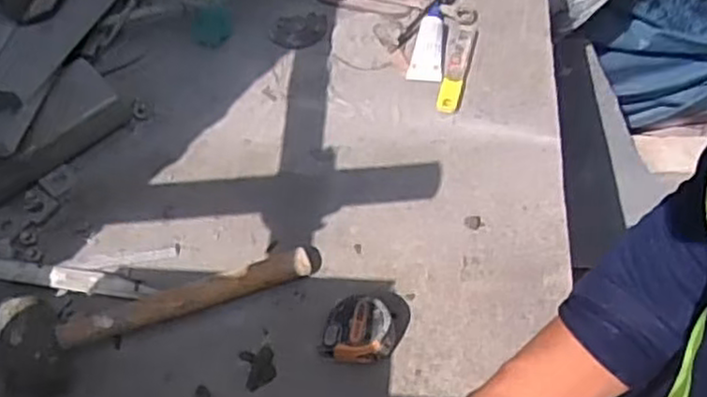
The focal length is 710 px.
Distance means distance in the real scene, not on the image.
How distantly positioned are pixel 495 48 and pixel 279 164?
34.8 centimetres

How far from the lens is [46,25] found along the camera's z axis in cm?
99.1

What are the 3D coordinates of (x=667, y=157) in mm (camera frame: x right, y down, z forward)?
(721, -89, 1618)

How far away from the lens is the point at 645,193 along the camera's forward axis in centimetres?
158.8

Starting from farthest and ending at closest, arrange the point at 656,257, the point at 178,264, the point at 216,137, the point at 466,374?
the point at 216,137
the point at 178,264
the point at 466,374
the point at 656,257

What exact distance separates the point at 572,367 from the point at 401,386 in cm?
31.8

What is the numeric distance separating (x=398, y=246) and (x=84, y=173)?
0.411 m

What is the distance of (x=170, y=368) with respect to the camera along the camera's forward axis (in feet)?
2.530

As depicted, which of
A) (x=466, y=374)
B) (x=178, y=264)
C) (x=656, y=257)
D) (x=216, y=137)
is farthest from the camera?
(x=216, y=137)

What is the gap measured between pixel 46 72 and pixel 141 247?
28.1cm

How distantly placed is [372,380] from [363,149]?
0.309m

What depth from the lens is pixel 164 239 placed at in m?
0.869

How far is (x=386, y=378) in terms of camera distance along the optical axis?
2.472 feet

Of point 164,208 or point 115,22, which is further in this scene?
point 115,22

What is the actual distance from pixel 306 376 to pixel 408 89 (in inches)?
16.65

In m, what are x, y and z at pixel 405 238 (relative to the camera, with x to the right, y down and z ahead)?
(0.064, 0.050, 0.846)

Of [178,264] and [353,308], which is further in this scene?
[178,264]

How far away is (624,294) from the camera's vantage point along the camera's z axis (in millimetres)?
444

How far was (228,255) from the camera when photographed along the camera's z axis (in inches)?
33.42

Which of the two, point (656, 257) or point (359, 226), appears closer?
point (656, 257)

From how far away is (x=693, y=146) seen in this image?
165.1 cm

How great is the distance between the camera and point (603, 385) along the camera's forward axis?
45.5cm

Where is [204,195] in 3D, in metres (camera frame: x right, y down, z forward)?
(-0.183, 0.000, 0.903)
